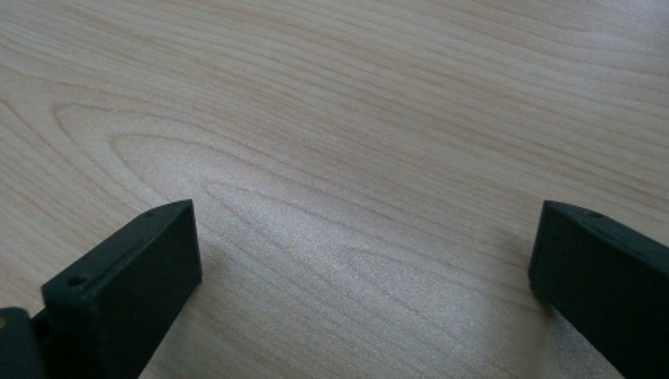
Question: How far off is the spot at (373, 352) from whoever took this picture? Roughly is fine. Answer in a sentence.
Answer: The camera is 3 inches from the spot at (373, 352).

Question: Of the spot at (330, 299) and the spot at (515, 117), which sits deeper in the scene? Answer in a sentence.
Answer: The spot at (515, 117) is farther.

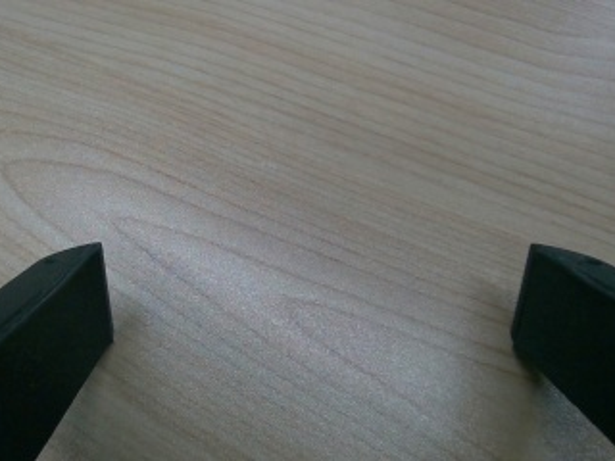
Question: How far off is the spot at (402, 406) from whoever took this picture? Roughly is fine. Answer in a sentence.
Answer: The camera is 4 inches from the spot at (402, 406).

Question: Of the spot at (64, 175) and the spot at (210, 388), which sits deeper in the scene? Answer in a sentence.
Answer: The spot at (64, 175) is farther.

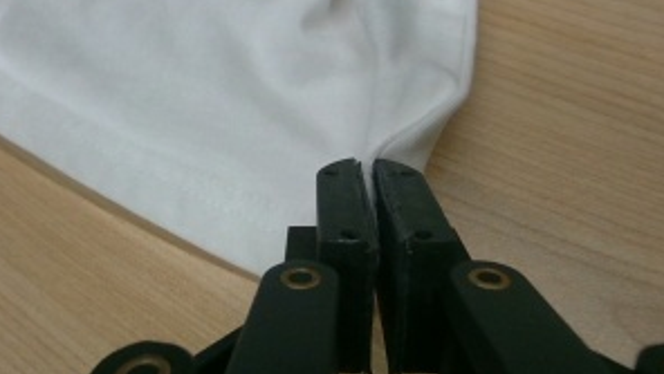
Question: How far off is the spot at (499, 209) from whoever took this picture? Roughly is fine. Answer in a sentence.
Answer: The camera is 5 inches from the spot at (499, 209).

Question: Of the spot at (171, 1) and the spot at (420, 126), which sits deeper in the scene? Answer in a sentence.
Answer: The spot at (171, 1) is farther.

